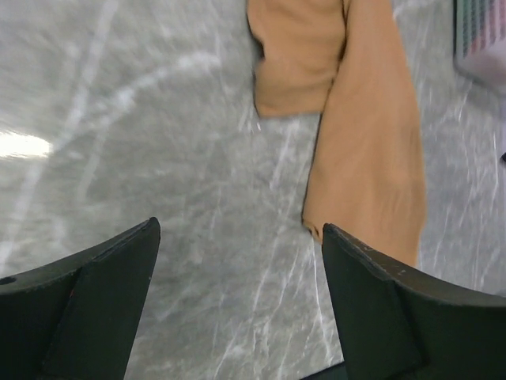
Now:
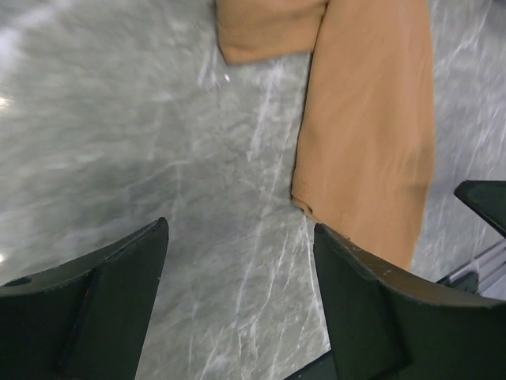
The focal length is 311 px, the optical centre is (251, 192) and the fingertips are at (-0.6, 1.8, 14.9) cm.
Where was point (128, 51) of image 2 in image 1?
[195, 105]
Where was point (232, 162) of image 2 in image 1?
[258, 188]
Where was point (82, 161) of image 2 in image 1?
[158, 174]
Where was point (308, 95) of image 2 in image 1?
[318, 144]
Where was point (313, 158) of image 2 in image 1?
[321, 191]
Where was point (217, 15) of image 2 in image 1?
[255, 84]
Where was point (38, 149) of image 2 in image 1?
[132, 162]
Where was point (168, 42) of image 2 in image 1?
[221, 100]
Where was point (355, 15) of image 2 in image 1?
[354, 89]
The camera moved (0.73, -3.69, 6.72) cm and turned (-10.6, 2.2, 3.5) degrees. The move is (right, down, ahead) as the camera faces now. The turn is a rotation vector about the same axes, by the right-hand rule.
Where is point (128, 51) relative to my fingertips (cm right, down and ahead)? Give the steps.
Same point in image 1: (195, 105)
Lens distortion: small
Corrected for the turn = (195, 105) rotated by (10.6, -2.2, -3.5) degrees = (170, 42)
Parallax in x = 170 − 128 = 42 px
Pixels from centre = 170 − 251 = -81 px
Depth = (focal length × move right − pixels from centre × move ahead) / parallax = (311 × 0.73 − (-81) × 6.72) / 42 = (227.03 − (-544.32)) / 42 = 771.35 / 42 = 18.4 cm
Right of the camera = (x − centre x) × depth / focal length = (128 − 251) × 18.4 / 311 = -7.3 cm
Down from the camera = (y − centre y) × depth / focal length = (51 − 192) × 18.4 / 311 = -8.3 cm
From the fingertips = (right, down, depth) − fingertips = (-7.3, -8.3, 18.4) − (-0.6, 1.8, 14.9) = (-6.7, -10.1, 3.5) cm
Between the fingers? no
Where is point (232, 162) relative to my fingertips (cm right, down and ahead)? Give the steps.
Same point in image 1: (258, 188)
Lens distortion: small
Corrected for the turn = (258, 188) rotated by (10.6, -2.2, -3.5) degrees = (244, 130)
Parallax in y = 130 − 162 = -32 px
Pixels from centre = 130 − 192 = -62 px
Depth = (focal length × move down − pixels from centre × move ahead) / parallax = (311 × (-3.69) − (-62) × 6.72) / (-32) = (-1147.59 − (-416.64)) / (-32) = -730.95 / (-32) = 22.8 cm
Right of the camera = (x − centre x) × depth / focal length = (232 − 251) × 22.8 / 311 = -1.4 cm
Down from the camera = (y − centre y) × depth / focal length = (162 − 192) × 22.8 / 311 = -2.2 cm
From the fingertips = (right, down, depth) − fingertips = (-1.4, -2.2, 22.8) − (-0.6, 1.8, 14.9) = (-0.8, -4.0, 7.9) cm
Between the fingers? no
